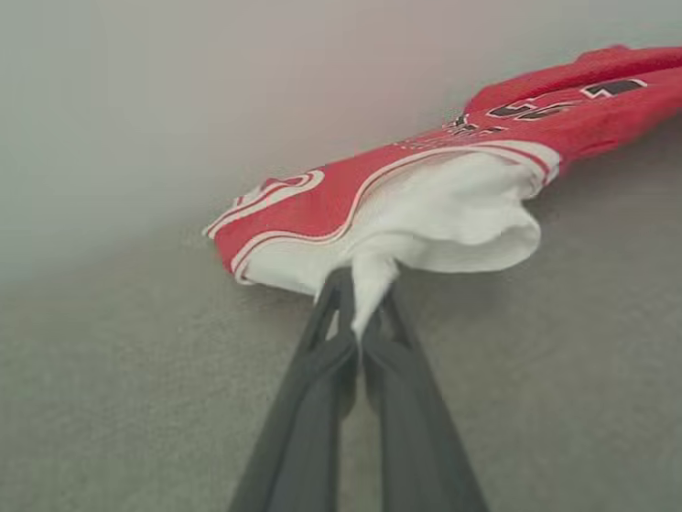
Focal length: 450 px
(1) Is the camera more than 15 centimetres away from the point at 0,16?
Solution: Yes.
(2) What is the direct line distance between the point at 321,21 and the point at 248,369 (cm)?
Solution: Approximately 31.4 centimetres.
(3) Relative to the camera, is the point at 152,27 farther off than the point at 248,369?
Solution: Yes.
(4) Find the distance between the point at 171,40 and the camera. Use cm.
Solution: Approximately 37.6 centimetres.
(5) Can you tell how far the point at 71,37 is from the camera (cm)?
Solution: Approximately 35.8 centimetres.
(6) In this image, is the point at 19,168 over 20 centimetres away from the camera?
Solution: Yes.
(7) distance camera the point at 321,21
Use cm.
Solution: Approximately 39.3 centimetres.
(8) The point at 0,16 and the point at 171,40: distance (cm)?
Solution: Approximately 11.8 centimetres.
